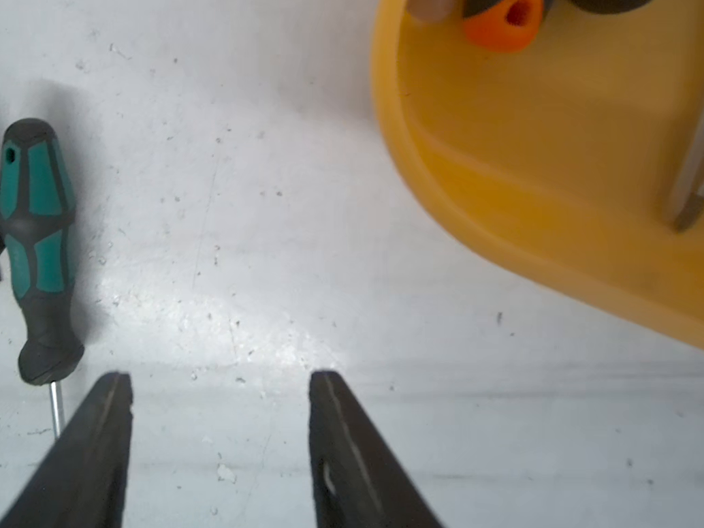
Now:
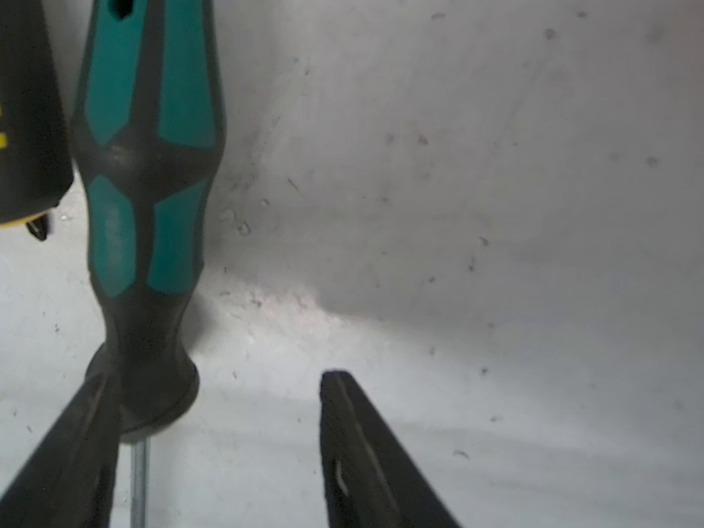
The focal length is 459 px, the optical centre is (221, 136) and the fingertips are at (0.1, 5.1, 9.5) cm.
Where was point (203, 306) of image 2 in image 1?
[88, 310]
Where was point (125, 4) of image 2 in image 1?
[11, 157]
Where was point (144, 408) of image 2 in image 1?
[45, 361]
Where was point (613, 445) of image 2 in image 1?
[312, 356]
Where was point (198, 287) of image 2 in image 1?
[75, 293]
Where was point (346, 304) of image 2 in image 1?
[161, 296]
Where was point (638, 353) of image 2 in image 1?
[306, 298]
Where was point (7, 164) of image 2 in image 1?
out of view
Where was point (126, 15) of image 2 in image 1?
[12, 161]
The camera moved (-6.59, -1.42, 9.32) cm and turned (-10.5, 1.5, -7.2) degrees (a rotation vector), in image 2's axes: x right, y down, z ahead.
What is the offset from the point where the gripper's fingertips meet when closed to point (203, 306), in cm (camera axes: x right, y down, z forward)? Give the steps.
Match in image 1: (88, 310)
Lens distortion: small
With the camera's turn undone = (88, 310) rotated by (10.5, -1.5, 7.2) degrees = (67, 203)
Parallax in x = 67 − 203 = -136 px
Pixels from centre = 67 − 221 = -154 px
Depth = (focal length × move right − pixels from centre × move ahead) / parallax = (459 × (-6.59) − (-154) × 9.32) / (-136) = (-3024.81 − (-1435.28)) / (-136) = -1589.53 / (-136) = 11.7 cm
Right of the camera ≈ -0.4 cm
Down from the camera ≈ 4.0 cm
Offset = (right, down, depth) − fingertips = (-0.4, 4.0, 11.7) − (0.1, 5.1, 9.5) = (-0.5, -1.1, 2.2) cm
Would closing now pinch that exact spot? no
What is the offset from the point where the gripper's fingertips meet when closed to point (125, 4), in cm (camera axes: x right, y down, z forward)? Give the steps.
Match in image 1: (11, 157)
Lens distortion: small
With the camera's turn undone = (11, 157) rotated by (10.5, -1.5, 7.2) degrees = (-2, 44)
Parallax in x = -2 − 125 = -127 px
Pixels from centre = -2 − 221 = -223 px
Depth = (focal length × move right − pixels from centre × move ahead) / parallax = (459 × (-6.59) − (-223) × 9.32) / (-127) = (-3024.81 − (-2078.36)) / (-127) = -946.45 / (-127) = 7.5 cm
Right of the camera = (x − centre x) × depth / focal length = (125 − 221) × 7.5 / 459 = -1.6 cm
Down from the camera = (y − centre y) × depth / focal length = (4 − 136) × 7.5 / 459 = -2.2 cm
Offset = (right, down, depth) − fingertips = (-1.6, -2.2, 7.5) − (0.1, 5.1, 9.5) = (-1.7, -7.3, -2.0) cm
Would closing now pinch that exact spot? no
